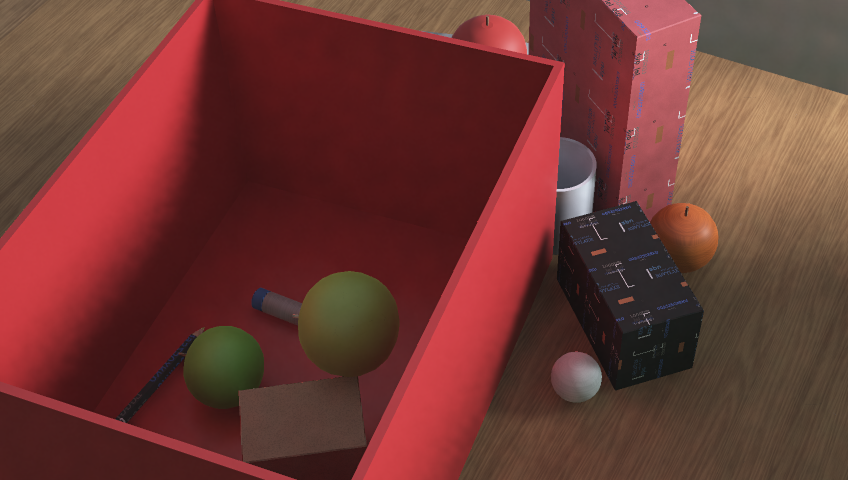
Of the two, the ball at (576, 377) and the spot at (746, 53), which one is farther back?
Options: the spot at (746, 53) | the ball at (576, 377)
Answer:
the spot at (746, 53)
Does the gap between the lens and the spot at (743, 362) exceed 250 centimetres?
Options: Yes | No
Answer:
No
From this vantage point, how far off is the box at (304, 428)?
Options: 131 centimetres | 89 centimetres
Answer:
89 centimetres
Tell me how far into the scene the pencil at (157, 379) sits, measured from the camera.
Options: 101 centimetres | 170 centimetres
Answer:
101 centimetres
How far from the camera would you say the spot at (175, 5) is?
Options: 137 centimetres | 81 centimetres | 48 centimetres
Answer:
137 centimetres
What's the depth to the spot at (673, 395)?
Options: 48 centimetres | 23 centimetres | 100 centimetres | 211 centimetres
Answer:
100 centimetres
